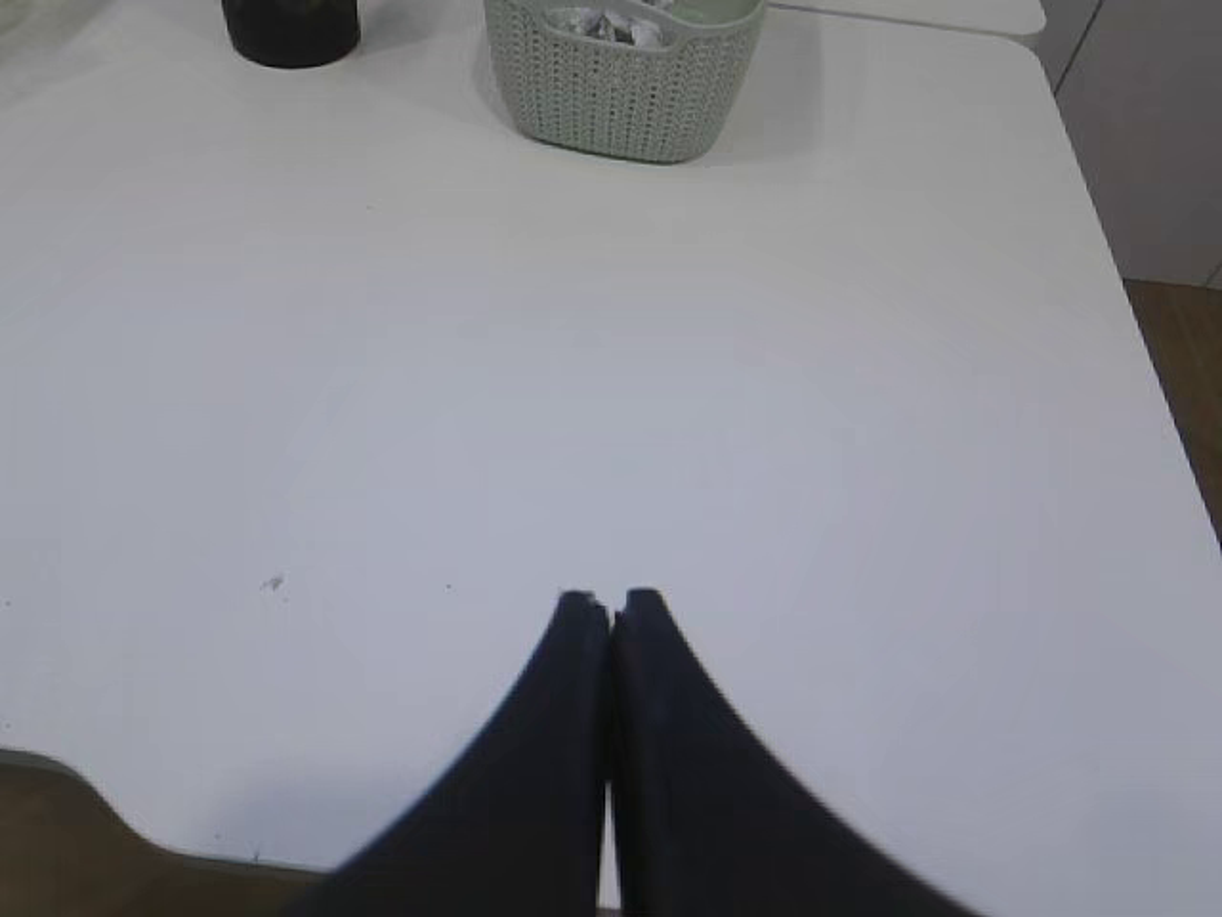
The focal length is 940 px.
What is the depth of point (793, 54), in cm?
63.0
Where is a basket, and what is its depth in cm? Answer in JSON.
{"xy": [575, 90], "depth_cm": 50.7}
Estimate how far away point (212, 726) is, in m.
0.32
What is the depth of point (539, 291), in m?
0.47
